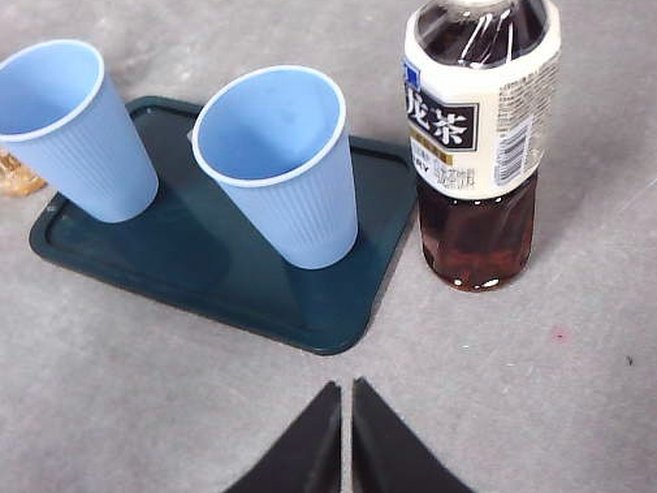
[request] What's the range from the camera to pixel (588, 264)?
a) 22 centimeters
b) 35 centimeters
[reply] b
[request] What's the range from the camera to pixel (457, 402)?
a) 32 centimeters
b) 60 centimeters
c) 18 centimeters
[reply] a
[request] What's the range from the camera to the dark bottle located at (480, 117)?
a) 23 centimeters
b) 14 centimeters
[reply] a
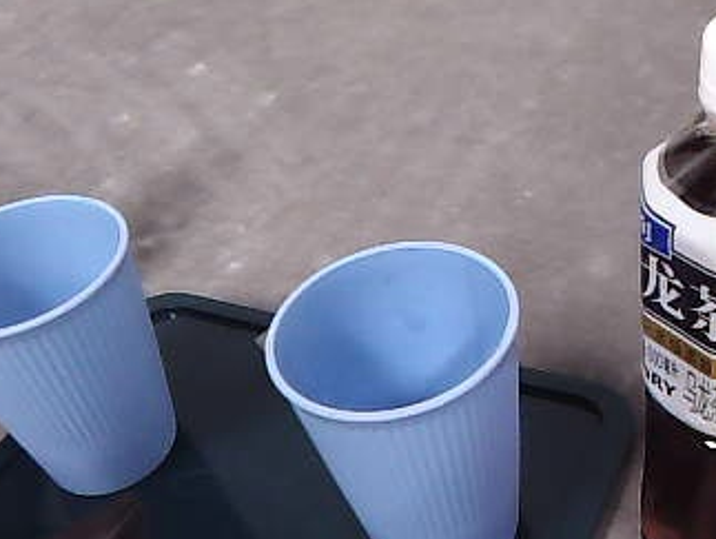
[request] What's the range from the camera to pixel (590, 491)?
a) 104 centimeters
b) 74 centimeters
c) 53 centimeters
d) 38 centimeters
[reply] d
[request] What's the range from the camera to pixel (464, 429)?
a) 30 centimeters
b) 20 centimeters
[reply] a
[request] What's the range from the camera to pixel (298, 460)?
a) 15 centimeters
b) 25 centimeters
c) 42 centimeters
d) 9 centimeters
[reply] c
